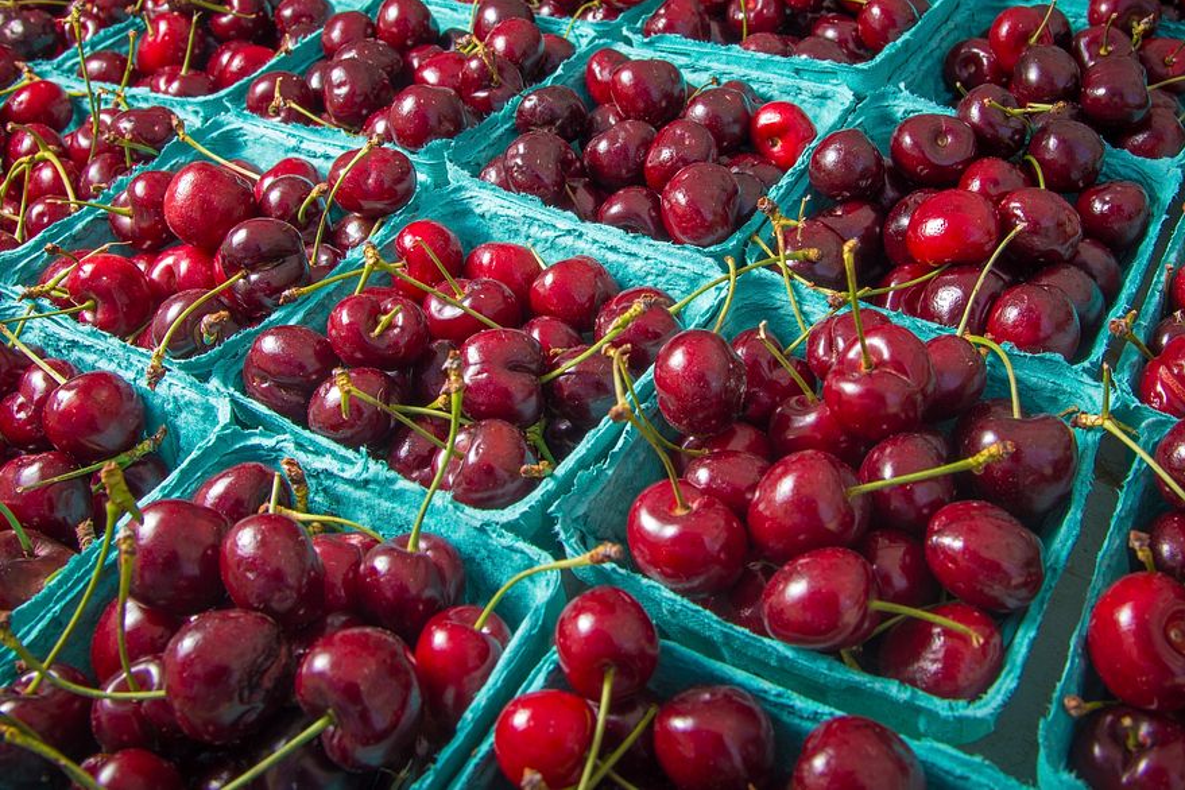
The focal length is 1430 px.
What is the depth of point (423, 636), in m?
0.29
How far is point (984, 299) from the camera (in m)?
0.36
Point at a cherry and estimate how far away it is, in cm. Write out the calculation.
Pixel: (1149, 642)
Endpoints: (1122, 577), (1176, 709)
Apparent span = sqrt((1176 - 1122)**2 + (709 - 577)**2) = 143 px
Real span ~ 2.7 cm
Depth = focal length * real span / apparent span = 1430 * 2.7 / 143 = 27.0 cm
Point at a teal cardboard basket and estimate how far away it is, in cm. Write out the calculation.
Pixel: (804, 666)
Endpoints: (557, 521), (1058, 573)
Apparent span = sqrt((1058 - 557)**2 + (573 - 521)**2) = 504 px
Real span ~ 10.7 cm
Depth = focal length * real span / apparent span = 1430 * 10.7 / 504 = 30.4 cm
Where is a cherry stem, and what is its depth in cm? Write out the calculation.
Pixel: (448, 448)
Endpoints: (415, 552), (457, 353)
Apparent span = sqrt((457 - 415)**2 + (552 - 353)**2) = 203 px
Real span ~ 4.4 cm
Depth = focal length * real span / apparent span = 1430 * 4.4 / 203 = 31.0 cm
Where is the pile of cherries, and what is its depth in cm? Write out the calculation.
Pixel: (854, 495)
Endpoints: (631, 418), (1040, 556)
Apparent span = sqrt((1040 - 631)**2 + (556 - 418)**2) = 432 px
Real span ~ 9.1 cm
Depth = focal length * real span / apparent span = 1430 * 9.1 / 432 = 30.1 cm
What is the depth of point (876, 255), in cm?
40.9
